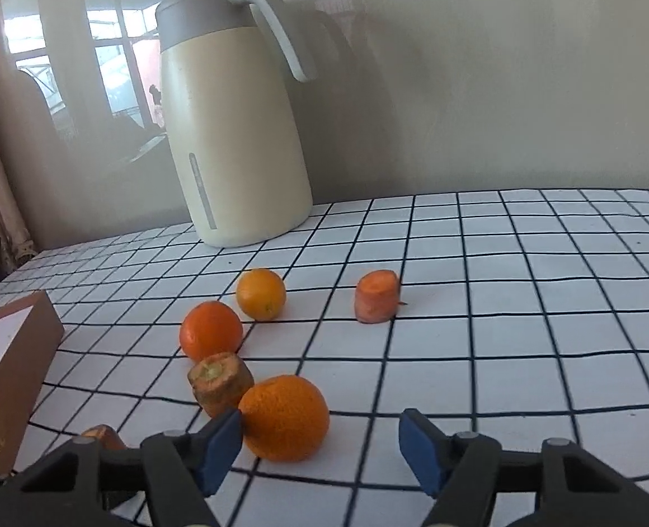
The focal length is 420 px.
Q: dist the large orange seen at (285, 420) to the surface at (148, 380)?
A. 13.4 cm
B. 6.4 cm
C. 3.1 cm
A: A. 13.4 cm
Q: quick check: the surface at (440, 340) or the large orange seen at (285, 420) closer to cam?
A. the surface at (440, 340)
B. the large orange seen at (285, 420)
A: B. the large orange seen at (285, 420)
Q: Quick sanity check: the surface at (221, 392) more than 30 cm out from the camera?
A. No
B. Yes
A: A. No
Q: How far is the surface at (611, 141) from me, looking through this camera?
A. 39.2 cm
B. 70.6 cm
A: A. 39.2 cm
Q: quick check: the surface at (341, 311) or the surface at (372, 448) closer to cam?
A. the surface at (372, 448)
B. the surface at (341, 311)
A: A. the surface at (372, 448)
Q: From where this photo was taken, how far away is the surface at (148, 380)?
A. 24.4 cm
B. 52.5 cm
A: A. 24.4 cm
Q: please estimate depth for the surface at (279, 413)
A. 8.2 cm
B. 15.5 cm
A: B. 15.5 cm
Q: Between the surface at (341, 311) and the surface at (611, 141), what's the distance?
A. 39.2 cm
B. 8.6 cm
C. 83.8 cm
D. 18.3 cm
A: A. 39.2 cm
